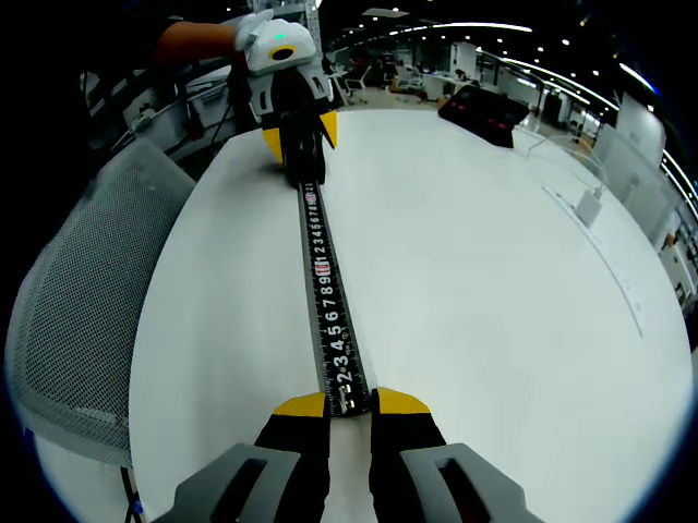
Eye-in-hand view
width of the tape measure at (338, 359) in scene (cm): 2.6
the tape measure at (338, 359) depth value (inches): 5.1
